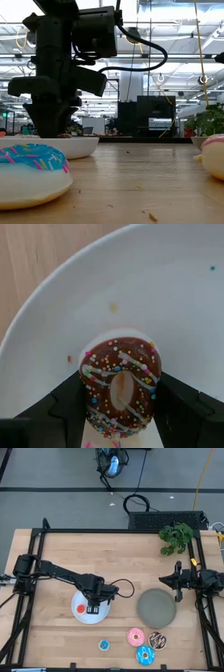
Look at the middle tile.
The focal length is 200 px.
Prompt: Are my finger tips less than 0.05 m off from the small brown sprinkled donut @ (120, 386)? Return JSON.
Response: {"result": true}

